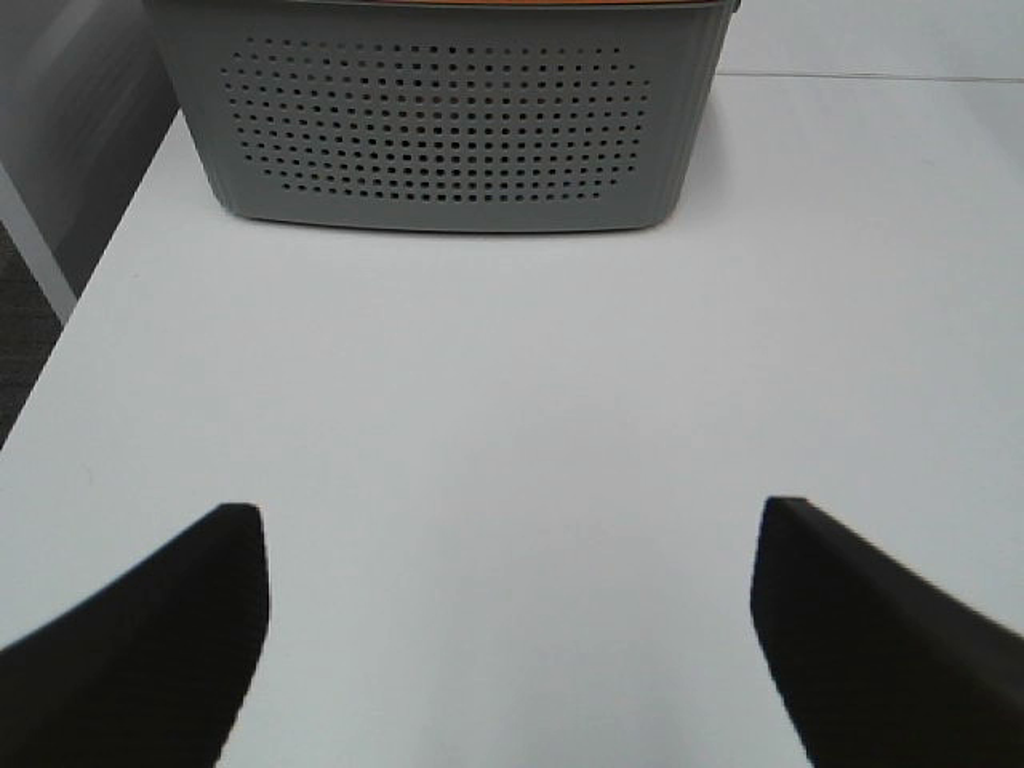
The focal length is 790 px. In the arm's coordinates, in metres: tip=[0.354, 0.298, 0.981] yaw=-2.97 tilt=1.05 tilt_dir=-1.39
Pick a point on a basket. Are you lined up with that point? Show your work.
Basket: at (448, 144)
Spot straight below the gripper: below the image
Gap right in the image ≈ -0.035 m
Gap up in the image ≈ 0.350 m
Image right, in the arm's axes = (cos(yaw), sin(yaw)) = (cos(-2.97), sin(-2.97)) = (-0.985, -0.171)
Image up, in the arm's axes = (-sin(yaw), cos(yaw)) = (0.171, -0.985)
Move = gap right × image right + gap up × image up = -0.035 × (-0.985, -0.171) + 0.350 × (0.171, -0.985) = (0.094, -0.339) m
Target = tip + move = (0.354, 0.298) + (0.094, -0.339) = (0.448, -0.041) m
Length of the move = √(0.094² + (-0.339)²) = 0.352 m
Lined up (within 0.02 m)? 0.352 ≥ 0.02, so no
